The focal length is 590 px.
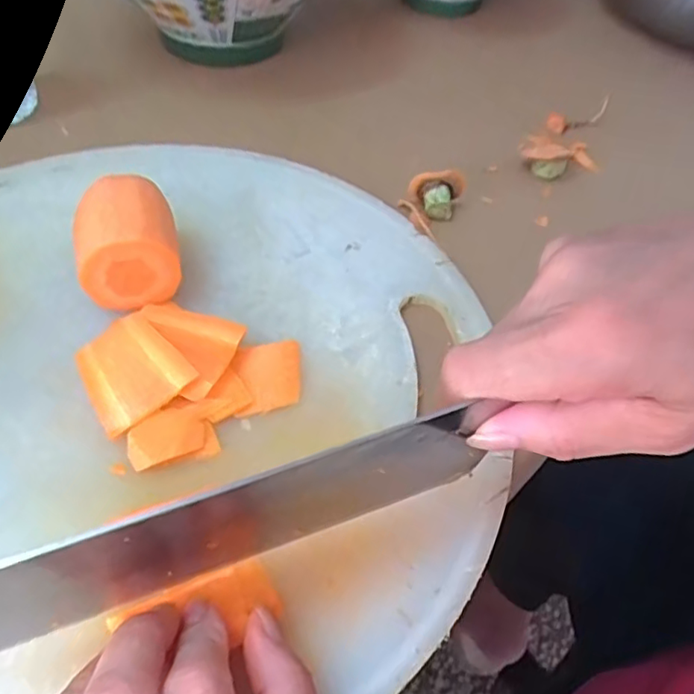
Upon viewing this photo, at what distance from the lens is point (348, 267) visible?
332mm

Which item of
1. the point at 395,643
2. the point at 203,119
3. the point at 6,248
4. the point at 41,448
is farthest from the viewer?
the point at 203,119

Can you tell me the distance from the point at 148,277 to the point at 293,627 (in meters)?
0.170

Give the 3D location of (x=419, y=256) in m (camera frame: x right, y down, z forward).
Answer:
(0.041, -0.052, 0.340)

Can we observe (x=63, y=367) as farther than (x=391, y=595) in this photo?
Yes

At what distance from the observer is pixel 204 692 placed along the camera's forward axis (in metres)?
0.157

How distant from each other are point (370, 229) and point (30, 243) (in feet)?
0.621

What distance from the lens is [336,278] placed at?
1.076 ft

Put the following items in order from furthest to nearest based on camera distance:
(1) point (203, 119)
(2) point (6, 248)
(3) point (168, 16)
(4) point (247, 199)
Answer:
(1) point (203, 119)
(3) point (168, 16)
(4) point (247, 199)
(2) point (6, 248)

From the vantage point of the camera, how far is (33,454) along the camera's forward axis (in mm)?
247

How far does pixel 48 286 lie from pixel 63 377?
0.203 feet

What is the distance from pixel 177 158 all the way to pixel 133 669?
0.309m

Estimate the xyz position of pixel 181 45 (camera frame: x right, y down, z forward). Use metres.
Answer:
(-0.132, -0.240, 0.474)

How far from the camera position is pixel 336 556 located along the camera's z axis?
0.227m

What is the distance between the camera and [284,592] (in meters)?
0.217

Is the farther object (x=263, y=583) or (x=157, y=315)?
(x=157, y=315)

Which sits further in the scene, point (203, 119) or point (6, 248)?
point (203, 119)

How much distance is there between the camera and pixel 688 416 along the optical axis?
0.522 ft

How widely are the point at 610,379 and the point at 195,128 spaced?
810 mm

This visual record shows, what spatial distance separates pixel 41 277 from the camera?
31.0cm

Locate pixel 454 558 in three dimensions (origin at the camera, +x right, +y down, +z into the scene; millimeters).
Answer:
(42, 82, 231)

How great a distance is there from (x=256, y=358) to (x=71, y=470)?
9.2 centimetres

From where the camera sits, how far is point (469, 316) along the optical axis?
0.314 meters
